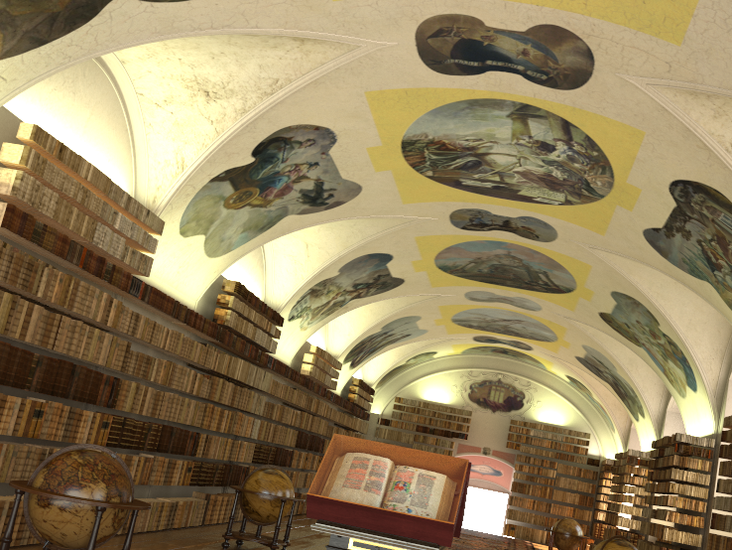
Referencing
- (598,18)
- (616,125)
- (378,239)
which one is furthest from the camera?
(378,239)

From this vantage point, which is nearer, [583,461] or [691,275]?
[691,275]

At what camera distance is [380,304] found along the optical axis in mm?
28121

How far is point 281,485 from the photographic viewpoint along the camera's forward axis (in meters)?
14.5

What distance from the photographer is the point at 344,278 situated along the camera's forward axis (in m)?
22.9

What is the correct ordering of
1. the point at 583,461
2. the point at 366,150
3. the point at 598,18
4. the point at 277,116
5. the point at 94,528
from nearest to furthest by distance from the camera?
the point at 94,528 < the point at 598,18 < the point at 277,116 < the point at 366,150 < the point at 583,461

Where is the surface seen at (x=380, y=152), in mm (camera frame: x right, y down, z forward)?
(265, -2181, 15793)

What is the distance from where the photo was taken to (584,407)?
37.3 m

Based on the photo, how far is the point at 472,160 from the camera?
632 inches

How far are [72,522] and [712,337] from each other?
15.7m

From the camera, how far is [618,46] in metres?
10.9

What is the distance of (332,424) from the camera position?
106ft

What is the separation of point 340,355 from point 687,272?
15015 millimetres

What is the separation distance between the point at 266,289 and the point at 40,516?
46.3 ft

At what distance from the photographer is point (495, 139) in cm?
1491

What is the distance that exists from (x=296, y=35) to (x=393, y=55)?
1455mm

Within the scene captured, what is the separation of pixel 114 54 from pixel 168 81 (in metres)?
0.86

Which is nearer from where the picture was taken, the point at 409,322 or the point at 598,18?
the point at 598,18

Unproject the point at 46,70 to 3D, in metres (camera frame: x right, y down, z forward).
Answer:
(-3.62, -2.31, 10.34)

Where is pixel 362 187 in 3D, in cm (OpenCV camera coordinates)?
(-6, -171, 1734)

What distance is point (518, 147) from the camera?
592 inches

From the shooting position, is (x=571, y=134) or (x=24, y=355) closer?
(x=24, y=355)

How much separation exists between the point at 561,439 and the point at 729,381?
1749 centimetres
